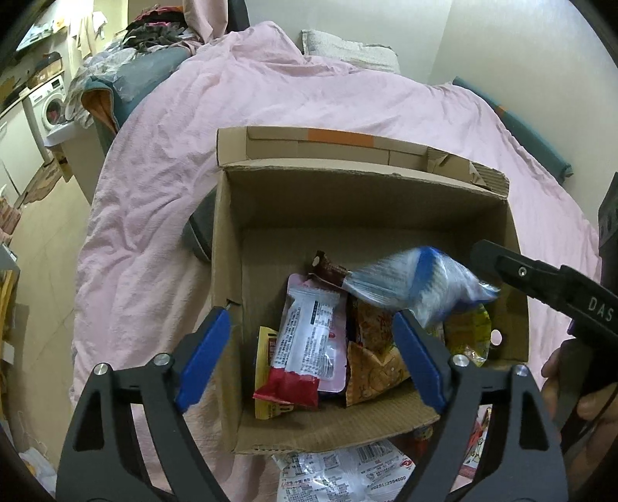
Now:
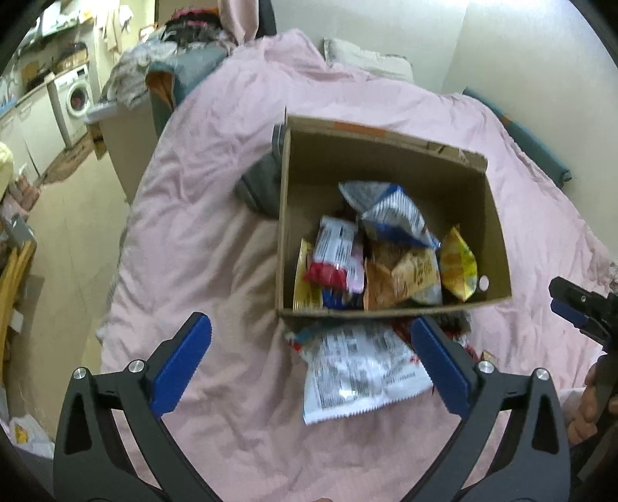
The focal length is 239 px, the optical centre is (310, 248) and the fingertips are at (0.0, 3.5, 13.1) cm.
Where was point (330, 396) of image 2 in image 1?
out of view
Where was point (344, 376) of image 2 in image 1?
[320, 492]
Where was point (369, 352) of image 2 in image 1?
[350, 466]
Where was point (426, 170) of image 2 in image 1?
[432, 202]
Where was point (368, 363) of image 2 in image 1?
[349, 476]
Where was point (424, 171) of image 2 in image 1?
[430, 203]
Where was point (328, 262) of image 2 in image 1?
[292, 369]
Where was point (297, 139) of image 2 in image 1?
[239, 180]
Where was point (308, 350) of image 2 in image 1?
[278, 462]
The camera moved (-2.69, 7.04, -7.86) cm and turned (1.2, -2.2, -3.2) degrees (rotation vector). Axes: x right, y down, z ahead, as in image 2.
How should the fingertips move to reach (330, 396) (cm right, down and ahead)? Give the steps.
Match in image 1: out of view, so can't triangulate
Estimated depth: about 16.3 cm
Right of the camera: about 1.6 cm
Down from the camera: about 11.9 cm
From the fingertips = (right, down, depth) - fingertips = (1.6, 11.9, 16.3) - (0.0, 3.5, 13.1) = (1.6, 8.4, 3.2) cm
Is that point where the fingertips would close? no
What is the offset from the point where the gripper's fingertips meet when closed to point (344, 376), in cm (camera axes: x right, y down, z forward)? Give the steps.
Match in image 1: (320, 492)
Lens distortion: too large to triangulate
Estimated depth: about 17.4 cm
Right of the camera: about 2.8 cm
Down from the camera: about 10.6 cm
From the fingertips = (right, down, depth) - fingertips = (2.8, 10.6, 17.4) - (0.0, 3.5, 13.1) = (2.8, 7.1, 4.3) cm
Is that point where the fingertips would close? no
